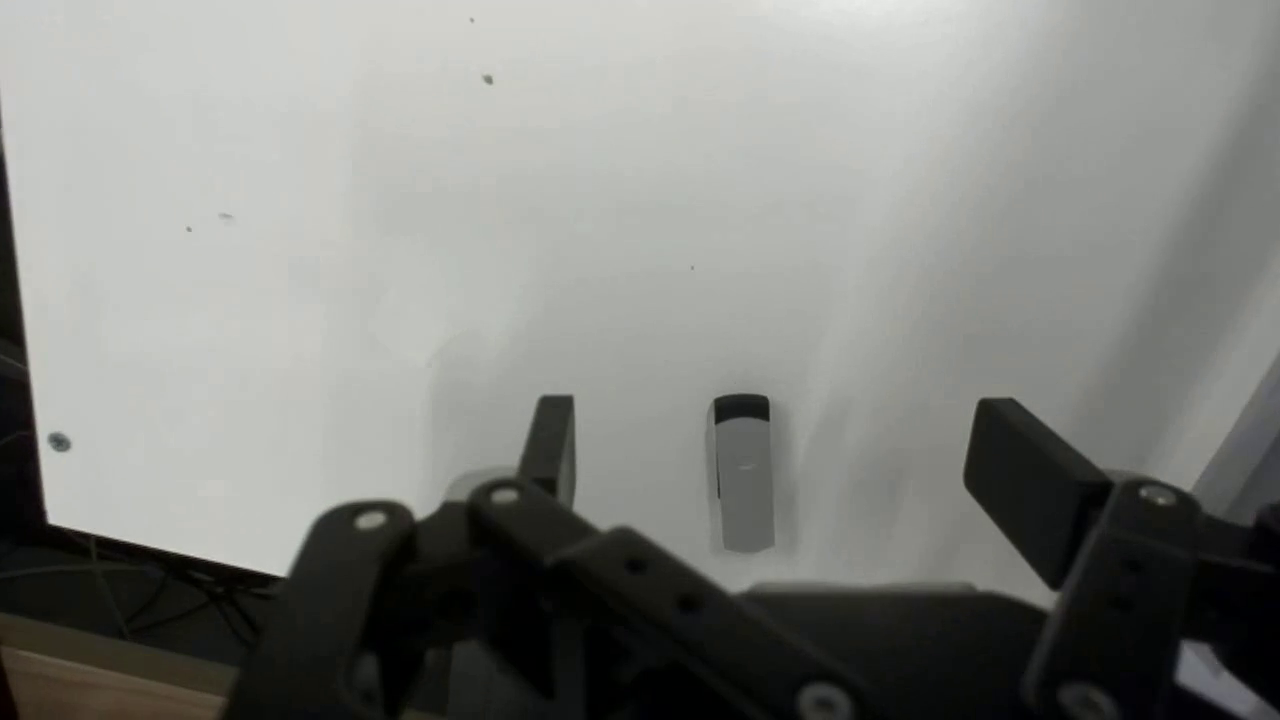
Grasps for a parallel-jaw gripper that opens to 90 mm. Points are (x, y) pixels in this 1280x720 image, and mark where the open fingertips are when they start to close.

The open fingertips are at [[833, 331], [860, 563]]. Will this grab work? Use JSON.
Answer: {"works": false, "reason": "misses"}

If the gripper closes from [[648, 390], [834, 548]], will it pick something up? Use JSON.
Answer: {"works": false, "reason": "slips"}

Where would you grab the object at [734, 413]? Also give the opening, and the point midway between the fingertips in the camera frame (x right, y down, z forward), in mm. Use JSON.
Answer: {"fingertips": [[685, 475], [806, 469]], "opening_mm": 39, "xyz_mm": [33, 35, 238]}

